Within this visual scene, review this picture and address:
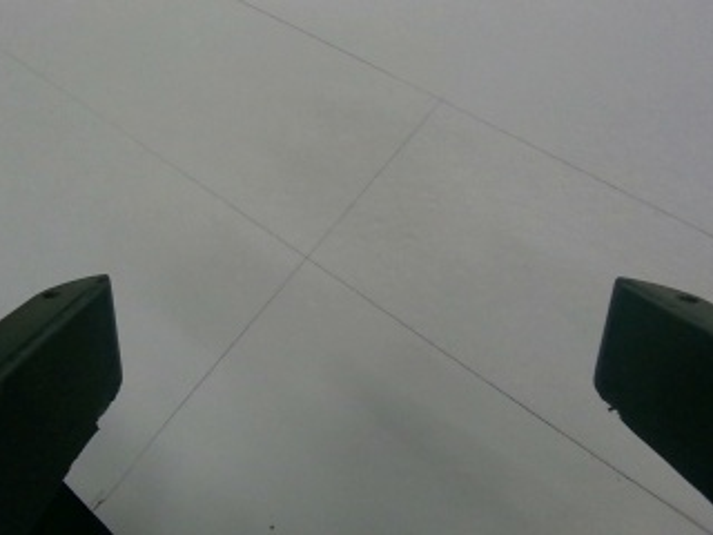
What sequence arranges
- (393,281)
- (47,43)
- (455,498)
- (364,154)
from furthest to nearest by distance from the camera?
(47,43), (364,154), (393,281), (455,498)

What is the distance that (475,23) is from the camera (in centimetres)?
23.1

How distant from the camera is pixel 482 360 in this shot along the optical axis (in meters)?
0.167

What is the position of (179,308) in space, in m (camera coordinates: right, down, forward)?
(-0.066, 0.015, 0.174)

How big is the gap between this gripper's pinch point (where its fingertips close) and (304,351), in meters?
0.062

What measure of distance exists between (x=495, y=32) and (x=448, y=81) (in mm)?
37

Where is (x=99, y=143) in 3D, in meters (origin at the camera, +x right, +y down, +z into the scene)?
(-0.114, -0.055, 0.204)

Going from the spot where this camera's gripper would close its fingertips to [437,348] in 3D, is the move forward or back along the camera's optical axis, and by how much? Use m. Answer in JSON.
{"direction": "forward", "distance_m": 0.056}

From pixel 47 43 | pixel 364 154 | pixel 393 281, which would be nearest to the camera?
pixel 393 281

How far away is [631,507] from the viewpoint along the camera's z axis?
5.92 inches

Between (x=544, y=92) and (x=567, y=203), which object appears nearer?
(x=567, y=203)

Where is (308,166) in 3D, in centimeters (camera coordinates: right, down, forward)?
(-2.0, -4.2, 19.9)

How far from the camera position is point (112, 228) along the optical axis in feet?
0.614

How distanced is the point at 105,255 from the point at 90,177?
4.0 cm

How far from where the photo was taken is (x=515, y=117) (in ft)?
0.683

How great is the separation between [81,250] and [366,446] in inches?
5.21

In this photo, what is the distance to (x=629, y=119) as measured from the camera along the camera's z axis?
20.7 centimetres

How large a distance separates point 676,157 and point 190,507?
21.9 centimetres

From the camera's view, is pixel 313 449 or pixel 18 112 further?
pixel 18 112

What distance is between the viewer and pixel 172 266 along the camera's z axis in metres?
0.181

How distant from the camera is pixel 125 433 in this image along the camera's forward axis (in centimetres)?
15.6

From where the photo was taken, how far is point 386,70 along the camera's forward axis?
219 millimetres

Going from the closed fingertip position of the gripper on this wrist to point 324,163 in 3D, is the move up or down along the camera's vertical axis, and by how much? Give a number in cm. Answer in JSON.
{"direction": "up", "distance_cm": 4.9}

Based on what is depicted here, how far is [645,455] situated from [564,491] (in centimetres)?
2.8

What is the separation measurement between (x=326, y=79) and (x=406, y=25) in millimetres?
49

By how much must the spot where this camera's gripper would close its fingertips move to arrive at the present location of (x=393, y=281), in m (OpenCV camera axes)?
(0.015, -0.001, 0.066)
